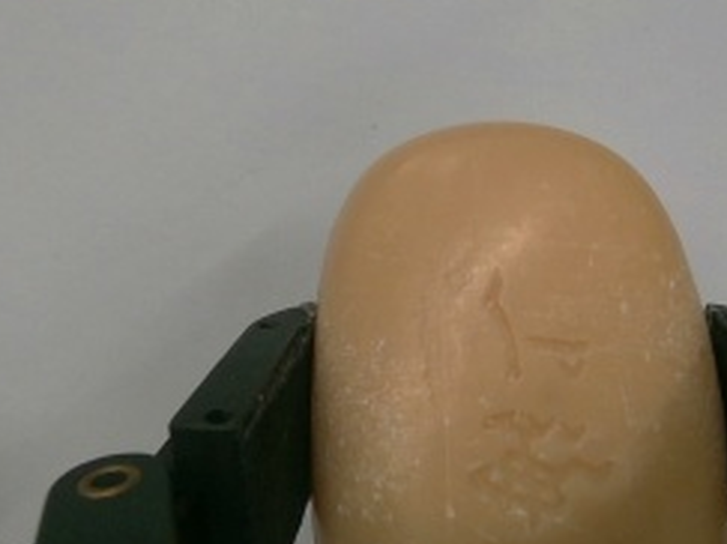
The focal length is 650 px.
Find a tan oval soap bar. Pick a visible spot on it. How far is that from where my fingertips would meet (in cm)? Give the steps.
Where the fingertips would meet: at (498, 357), depth: about 11.4 cm
Tan oval soap bar: at (525, 473), depth: about 7.5 cm
Ahead = object depth - fingertip depth = 7.5 - 11.4 = -3.9 cm
Right of the fingertips: about 0.0 cm
Down from the fingertips: about 1.1 cm
Straight-line distance = sqrt(ahead^2 + right^2 + down^2) = sqrt((-3.9)^2 + 0.0^2 + 1.1^2) = 4.1 cm
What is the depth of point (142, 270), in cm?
16.5
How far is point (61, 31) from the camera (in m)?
0.198
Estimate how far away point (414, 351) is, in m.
0.081
